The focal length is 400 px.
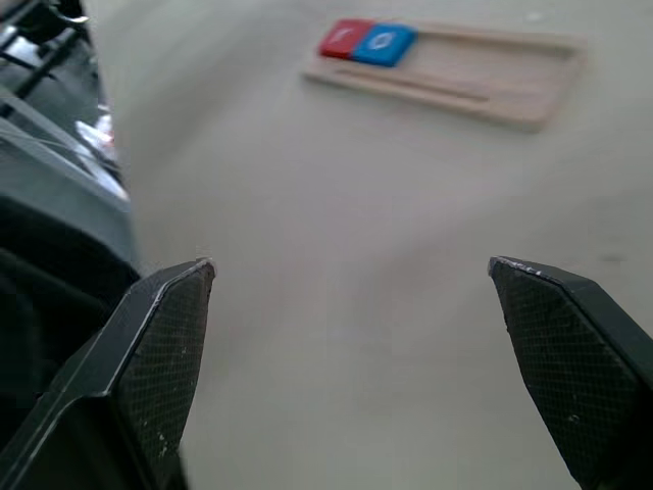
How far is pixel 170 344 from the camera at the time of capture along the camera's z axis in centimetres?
7.1

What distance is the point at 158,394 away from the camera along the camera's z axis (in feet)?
0.21

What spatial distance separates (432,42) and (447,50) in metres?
0.01

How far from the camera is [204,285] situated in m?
0.09

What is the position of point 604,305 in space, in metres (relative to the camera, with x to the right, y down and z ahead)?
(0.049, 0.010, 0.069)

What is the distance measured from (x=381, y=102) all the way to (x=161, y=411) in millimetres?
216

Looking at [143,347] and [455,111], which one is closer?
[143,347]

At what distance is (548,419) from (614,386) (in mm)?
21

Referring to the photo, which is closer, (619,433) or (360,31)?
(619,433)

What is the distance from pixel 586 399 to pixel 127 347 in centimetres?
7.5

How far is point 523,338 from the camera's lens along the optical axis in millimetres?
86

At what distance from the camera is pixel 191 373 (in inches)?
3.08

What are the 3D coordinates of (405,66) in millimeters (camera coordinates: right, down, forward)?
(51, -108, 242)

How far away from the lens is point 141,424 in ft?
0.20

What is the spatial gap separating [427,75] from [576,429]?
0.21 meters

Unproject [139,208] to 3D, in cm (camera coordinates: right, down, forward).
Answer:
(-14.5, -2.9, 31.8)

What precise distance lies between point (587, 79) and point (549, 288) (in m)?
0.17

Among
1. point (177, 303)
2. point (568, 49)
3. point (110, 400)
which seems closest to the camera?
point (110, 400)

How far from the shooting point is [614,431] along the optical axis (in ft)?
0.20

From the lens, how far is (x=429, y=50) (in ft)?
0.79

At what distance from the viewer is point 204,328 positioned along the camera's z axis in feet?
0.31

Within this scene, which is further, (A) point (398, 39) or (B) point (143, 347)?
(A) point (398, 39)

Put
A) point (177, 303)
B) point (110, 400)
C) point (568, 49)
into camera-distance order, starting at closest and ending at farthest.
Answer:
point (110, 400), point (177, 303), point (568, 49)
